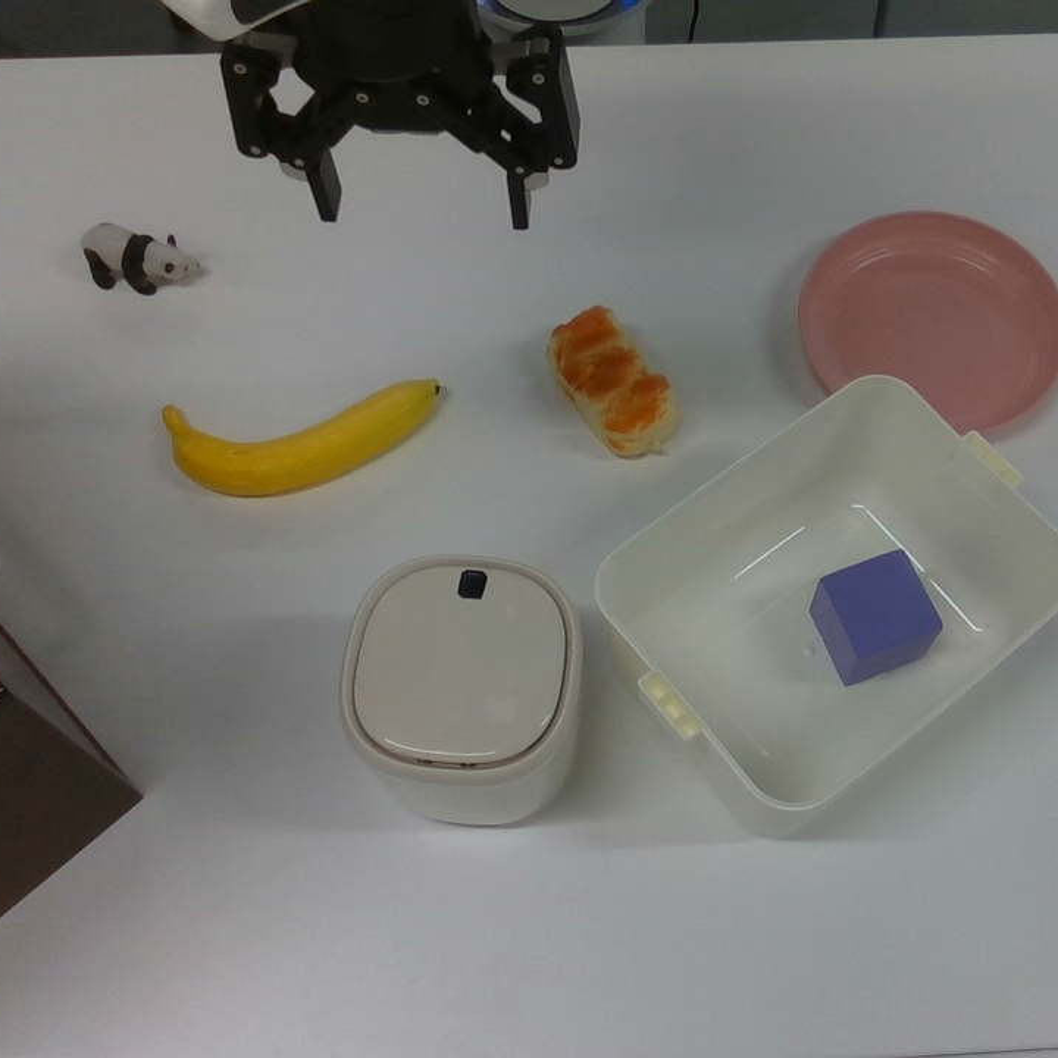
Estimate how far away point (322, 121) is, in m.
0.566
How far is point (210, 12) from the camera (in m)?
0.435
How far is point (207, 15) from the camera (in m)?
0.436
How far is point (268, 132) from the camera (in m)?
0.585
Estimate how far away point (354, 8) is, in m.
0.485
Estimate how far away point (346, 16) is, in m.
0.490
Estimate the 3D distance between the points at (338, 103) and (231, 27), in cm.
10.9
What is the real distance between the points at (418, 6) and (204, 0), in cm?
8.8
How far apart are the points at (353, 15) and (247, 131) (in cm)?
11.4
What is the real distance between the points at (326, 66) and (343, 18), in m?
0.030
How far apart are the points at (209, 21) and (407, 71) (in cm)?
9.4
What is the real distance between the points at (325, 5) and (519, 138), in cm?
12.5
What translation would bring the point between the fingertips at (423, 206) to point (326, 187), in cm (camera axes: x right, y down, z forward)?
-4.3, -0.5, -1.7
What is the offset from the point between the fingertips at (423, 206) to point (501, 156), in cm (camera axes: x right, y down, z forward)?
4.4, -1.0, -5.0
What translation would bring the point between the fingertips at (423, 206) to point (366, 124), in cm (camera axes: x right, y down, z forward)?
-1.4, -2.0, -6.4
